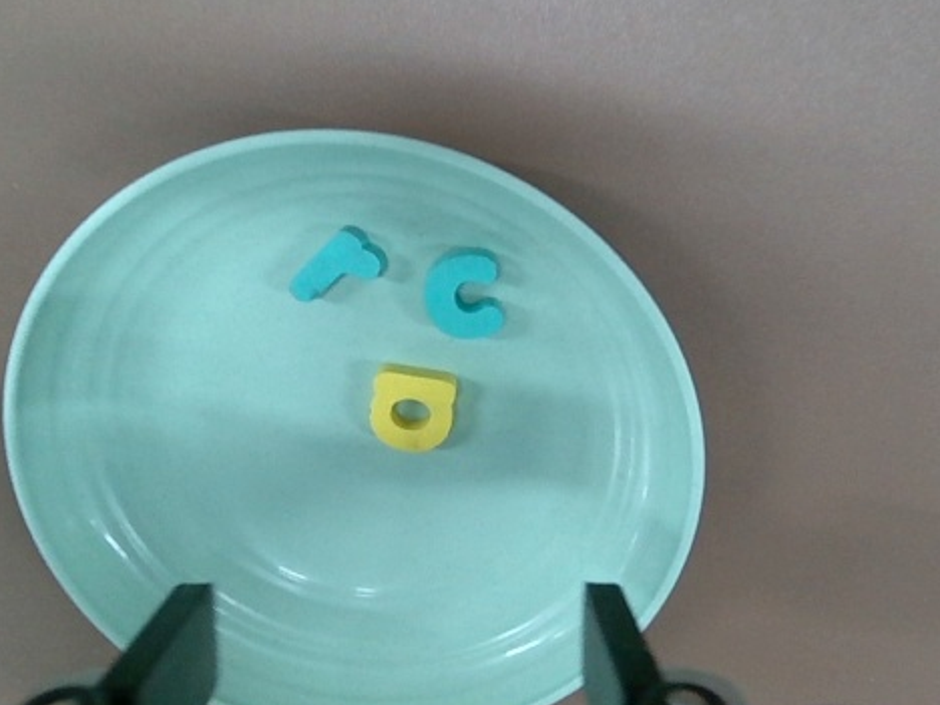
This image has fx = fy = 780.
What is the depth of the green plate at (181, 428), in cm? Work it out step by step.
Physical span: about 19.5 cm
Opposite edges: (61, 248), (649, 622)
Span in pixels = sqrt((649 - 61)^2 + (622 - 248)^2) = 697 px
Depth = focal length * physical span / span in pixels = 780 * 19.5 / 697 = 21.8 cm
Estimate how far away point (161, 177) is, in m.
0.19
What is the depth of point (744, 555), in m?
0.25
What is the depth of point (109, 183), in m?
0.22
